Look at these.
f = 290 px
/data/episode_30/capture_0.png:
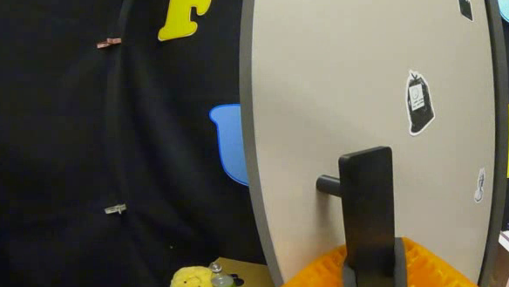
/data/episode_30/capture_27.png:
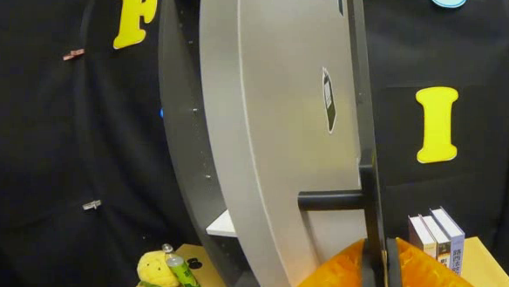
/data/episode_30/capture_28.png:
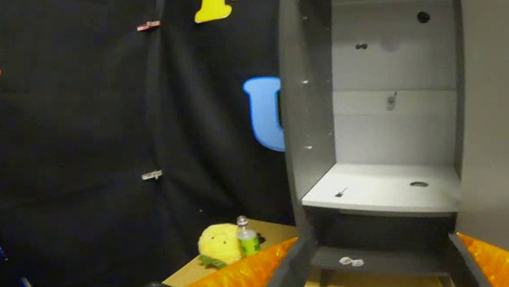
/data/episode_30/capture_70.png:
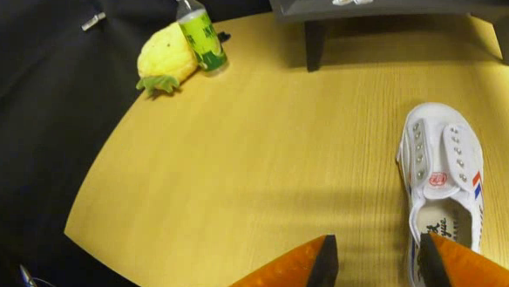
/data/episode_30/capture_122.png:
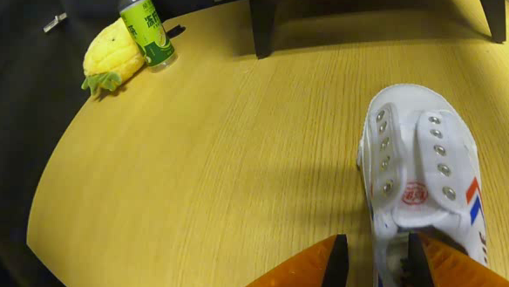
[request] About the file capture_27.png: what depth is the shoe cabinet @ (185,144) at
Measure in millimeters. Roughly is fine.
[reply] Approximately 564 mm
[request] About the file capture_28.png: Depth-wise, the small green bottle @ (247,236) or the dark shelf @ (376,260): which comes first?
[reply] The dark shelf
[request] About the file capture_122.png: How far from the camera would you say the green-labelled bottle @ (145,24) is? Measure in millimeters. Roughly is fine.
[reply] Approximately 456 mm
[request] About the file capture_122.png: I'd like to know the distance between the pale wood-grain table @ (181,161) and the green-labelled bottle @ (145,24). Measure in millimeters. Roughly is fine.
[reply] Approximately 308 mm
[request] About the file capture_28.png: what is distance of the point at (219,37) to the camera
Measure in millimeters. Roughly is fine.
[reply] Approximately 1046 mm
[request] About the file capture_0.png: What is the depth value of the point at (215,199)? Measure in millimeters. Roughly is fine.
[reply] Approximately 963 mm
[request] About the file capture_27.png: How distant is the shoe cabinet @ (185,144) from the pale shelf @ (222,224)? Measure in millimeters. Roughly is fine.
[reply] Approximately 204 mm
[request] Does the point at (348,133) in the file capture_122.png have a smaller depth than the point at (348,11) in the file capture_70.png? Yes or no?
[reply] Yes
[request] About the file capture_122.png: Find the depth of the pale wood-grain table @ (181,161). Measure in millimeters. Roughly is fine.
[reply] Approximately 340 mm
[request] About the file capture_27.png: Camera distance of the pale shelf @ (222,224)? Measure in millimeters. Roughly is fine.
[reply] Approximately 601 mm
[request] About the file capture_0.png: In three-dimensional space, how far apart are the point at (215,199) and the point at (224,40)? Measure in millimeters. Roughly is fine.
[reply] Approximately 593 mm
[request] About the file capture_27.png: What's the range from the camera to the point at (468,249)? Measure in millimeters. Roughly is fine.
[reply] Approximately 634 mm
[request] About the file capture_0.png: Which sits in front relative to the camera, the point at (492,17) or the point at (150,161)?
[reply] The point at (492,17)
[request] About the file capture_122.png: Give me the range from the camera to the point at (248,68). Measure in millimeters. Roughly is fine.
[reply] Approximately 414 mm
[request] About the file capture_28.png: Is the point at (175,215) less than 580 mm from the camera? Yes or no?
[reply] No
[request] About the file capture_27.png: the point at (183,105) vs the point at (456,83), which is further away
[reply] The point at (456,83)
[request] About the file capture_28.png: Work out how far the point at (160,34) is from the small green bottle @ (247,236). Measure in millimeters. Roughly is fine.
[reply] Approximately 958 mm
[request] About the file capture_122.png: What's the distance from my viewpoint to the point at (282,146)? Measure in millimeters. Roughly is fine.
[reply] Approximately 289 mm
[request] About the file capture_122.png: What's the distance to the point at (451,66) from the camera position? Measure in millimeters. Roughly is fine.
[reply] Approximately 256 mm
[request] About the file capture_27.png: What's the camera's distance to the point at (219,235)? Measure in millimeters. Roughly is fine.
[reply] Approximately 580 mm
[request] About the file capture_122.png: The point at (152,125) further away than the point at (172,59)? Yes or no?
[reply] No
